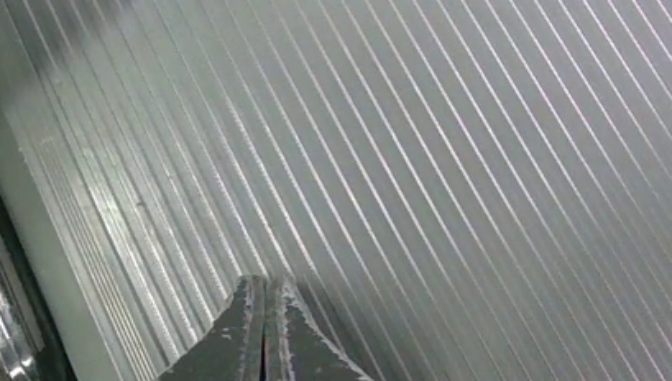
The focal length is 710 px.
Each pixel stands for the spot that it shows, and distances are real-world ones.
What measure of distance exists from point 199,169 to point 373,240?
0.136ft

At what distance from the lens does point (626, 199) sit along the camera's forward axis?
0.524 feet

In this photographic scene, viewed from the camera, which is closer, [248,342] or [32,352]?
[248,342]

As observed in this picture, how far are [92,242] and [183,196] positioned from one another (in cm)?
2.2

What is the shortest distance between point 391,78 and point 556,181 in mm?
43

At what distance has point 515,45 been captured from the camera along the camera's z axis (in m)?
0.166

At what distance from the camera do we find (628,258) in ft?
0.515

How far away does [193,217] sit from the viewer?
155mm

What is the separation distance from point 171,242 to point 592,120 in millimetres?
97

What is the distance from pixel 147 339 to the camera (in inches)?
5.88

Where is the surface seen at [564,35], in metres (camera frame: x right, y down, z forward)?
(0.051, -0.035, 0.168)

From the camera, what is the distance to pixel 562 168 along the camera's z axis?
0.527 ft

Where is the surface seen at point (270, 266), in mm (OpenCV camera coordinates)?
(-14, 17, 153)

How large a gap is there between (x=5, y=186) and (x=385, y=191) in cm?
8.7

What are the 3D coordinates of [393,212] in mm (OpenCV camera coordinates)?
(12, 5, 157)

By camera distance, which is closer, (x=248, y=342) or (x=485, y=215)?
(x=248, y=342)

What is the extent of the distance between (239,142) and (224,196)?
1.3 centimetres

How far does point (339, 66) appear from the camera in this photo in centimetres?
16.4

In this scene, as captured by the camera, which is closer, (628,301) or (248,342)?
(248,342)

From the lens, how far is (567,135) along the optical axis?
0.162 meters

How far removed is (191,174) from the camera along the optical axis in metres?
0.157
